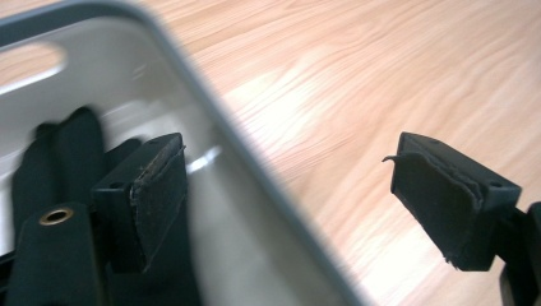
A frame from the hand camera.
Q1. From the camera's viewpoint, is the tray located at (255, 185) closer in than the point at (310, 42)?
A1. Yes

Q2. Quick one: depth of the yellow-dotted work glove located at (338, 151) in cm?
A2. Not in frame

